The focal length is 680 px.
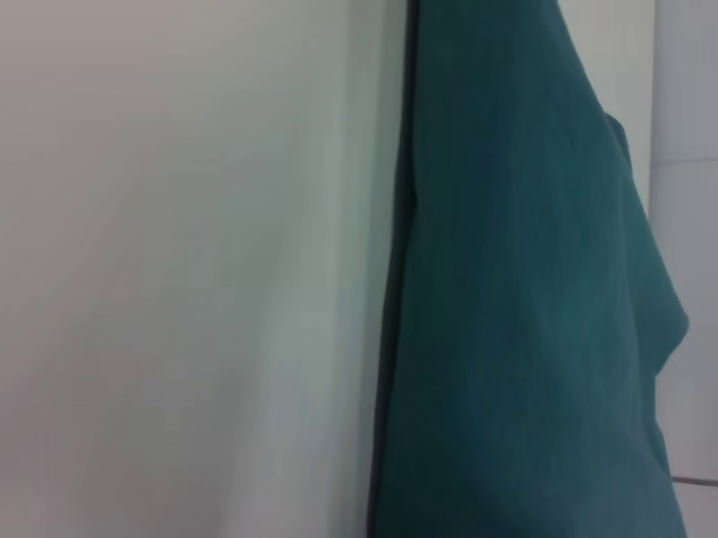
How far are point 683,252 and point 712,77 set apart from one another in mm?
230

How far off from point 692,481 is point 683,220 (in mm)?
291

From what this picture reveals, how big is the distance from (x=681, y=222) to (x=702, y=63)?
0.702 ft

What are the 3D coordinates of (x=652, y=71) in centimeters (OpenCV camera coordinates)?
(37.3, -25.2, 85.7)

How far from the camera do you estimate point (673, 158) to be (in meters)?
0.824

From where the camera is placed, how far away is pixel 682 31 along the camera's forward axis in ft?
2.869

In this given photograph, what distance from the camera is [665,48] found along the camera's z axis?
0.879 m

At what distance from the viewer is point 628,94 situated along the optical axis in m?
0.661

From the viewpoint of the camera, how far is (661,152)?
83.5cm

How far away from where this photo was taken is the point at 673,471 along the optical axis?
700 millimetres

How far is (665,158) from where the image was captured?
0.829 metres

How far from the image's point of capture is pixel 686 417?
2.337 ft

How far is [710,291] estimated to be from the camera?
0.747 m

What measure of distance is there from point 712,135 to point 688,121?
0.115 feet

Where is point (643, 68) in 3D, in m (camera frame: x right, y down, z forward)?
(0.325, -0.229, 0.770)

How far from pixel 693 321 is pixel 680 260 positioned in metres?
0.073

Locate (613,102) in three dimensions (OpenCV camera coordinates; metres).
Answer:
(0.217, -0.142, 0.572)
